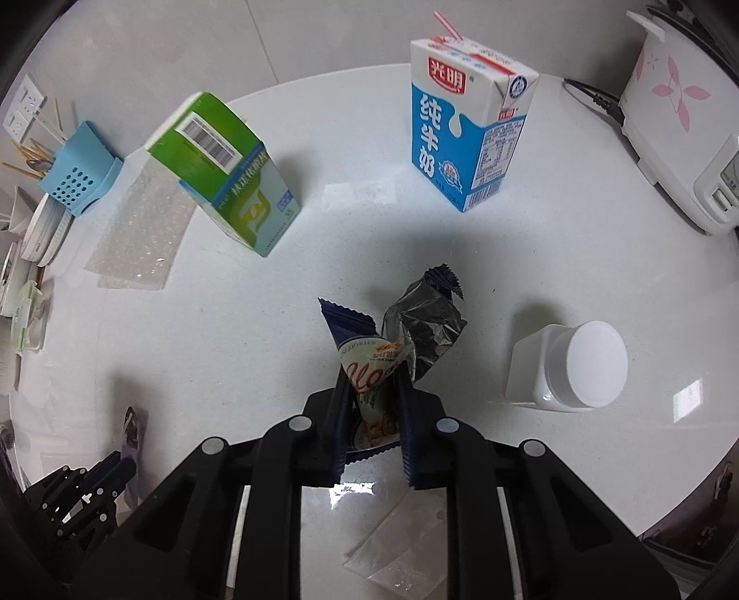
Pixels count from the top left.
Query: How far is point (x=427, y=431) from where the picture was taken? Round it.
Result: 8 cm
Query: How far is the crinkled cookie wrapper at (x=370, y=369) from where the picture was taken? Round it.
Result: 10 cm
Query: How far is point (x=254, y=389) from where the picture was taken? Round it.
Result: 17 cm
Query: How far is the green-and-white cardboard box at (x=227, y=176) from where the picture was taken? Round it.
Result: 13 cm
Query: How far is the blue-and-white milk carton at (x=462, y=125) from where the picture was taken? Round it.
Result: 13 cm
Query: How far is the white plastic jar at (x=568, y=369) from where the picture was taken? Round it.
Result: 9 cm
